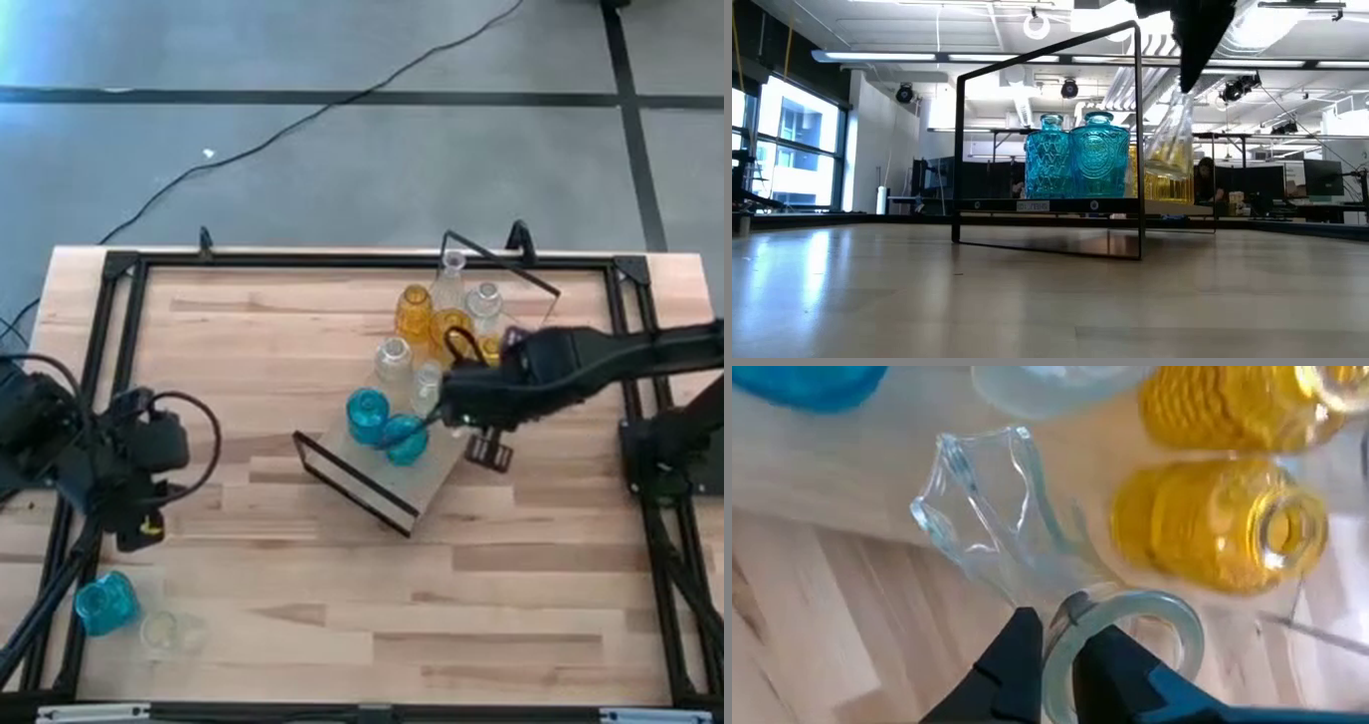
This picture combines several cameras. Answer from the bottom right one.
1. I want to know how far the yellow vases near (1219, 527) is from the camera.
19.9 centimetres
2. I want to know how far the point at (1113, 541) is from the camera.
26.9 centimetres
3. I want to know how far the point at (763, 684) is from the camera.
25.8 centimetres
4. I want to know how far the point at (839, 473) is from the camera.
21.9 centimetres
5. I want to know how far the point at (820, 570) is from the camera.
26.2 centimetres
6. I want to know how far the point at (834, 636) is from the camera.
26.9 centimetres
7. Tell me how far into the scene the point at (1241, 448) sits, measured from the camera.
21.8 centimetres
